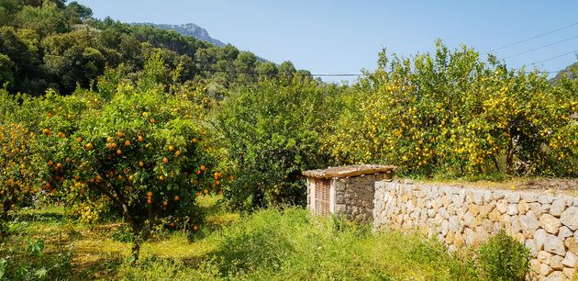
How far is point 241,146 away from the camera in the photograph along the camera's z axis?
1636cm

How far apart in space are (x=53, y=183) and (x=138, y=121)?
213 centimetres

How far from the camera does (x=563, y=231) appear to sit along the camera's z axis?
18.7 feet

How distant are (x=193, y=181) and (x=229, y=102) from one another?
564 inches

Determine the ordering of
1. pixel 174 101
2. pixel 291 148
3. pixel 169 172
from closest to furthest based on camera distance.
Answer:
pixel 169 172
pixel 174 101
pixel 291 148

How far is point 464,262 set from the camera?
762 cm

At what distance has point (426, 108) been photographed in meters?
12.9

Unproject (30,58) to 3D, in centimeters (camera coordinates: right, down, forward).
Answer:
(-2588, -823, 4019)

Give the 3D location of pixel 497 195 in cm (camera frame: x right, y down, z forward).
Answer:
(374, 98, 718)

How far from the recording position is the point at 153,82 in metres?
15.3

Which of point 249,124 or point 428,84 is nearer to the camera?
point 428,84

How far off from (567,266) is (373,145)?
8812 millimetres

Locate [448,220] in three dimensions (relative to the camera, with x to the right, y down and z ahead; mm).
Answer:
(3420, 1725, 8617)

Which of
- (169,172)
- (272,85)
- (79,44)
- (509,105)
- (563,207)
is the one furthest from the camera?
(79,44)

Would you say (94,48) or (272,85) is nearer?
(272,85)

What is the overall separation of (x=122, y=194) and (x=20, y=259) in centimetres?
229

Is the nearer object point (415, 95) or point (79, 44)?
point (415, 95)

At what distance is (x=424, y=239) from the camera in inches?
359

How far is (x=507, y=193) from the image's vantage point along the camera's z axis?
22.7ft

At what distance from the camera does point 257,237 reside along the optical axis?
10117 millimetres

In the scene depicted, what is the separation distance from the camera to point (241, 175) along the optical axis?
15.6 meters

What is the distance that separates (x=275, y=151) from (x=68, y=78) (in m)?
34.6

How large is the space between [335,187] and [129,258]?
575 cm
